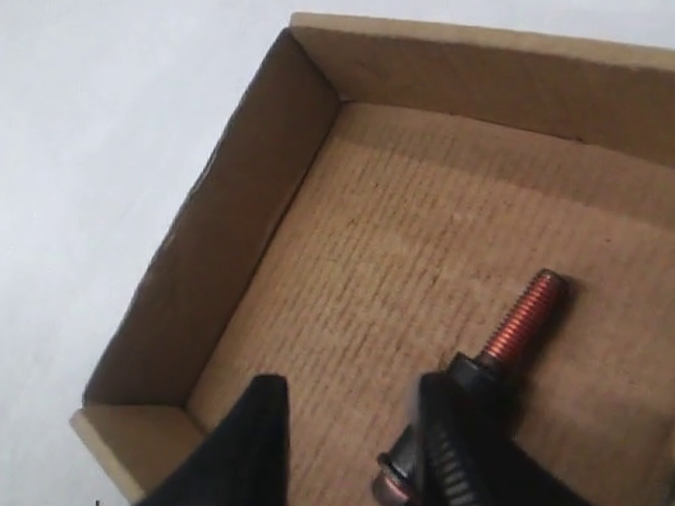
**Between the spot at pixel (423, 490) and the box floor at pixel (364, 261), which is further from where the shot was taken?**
the box floor at pixel (364, 261)

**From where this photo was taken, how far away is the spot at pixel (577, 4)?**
19.5 cm

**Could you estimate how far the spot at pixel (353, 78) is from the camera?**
21.9 cm

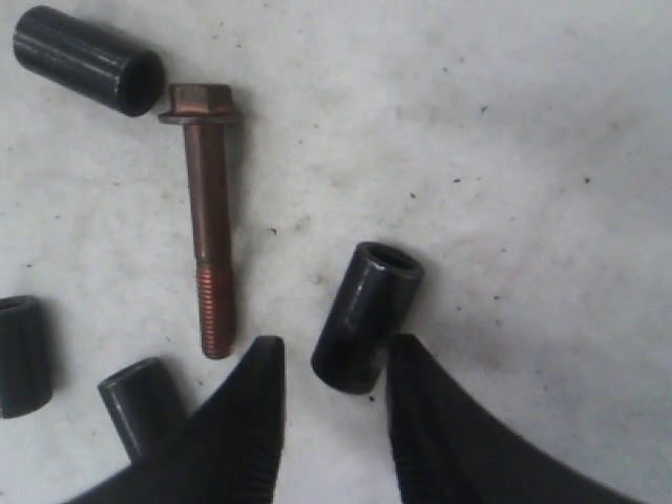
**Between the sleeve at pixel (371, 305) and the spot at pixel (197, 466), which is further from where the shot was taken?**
the sleeve at pixel (371, 305)

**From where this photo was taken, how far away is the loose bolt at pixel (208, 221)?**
13.1 cm

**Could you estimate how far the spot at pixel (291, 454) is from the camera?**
14.8 cm

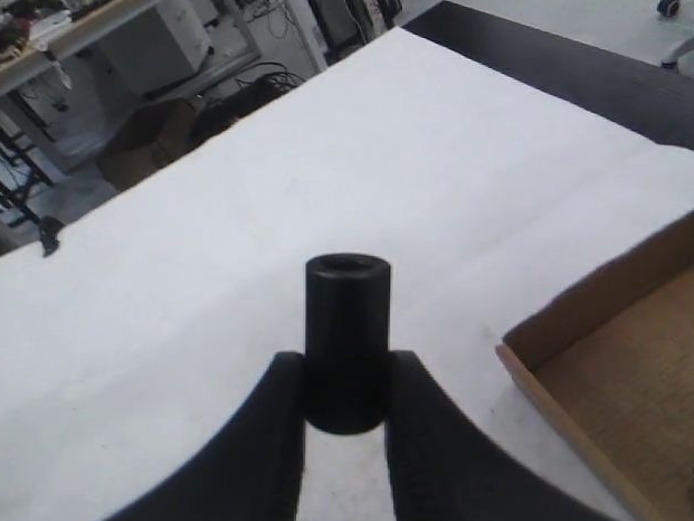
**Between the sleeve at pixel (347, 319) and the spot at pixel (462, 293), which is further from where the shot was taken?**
the spot at pixel (462, 293)

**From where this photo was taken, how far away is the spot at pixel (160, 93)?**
304.6 cm

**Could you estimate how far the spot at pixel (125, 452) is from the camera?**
40.0 cm

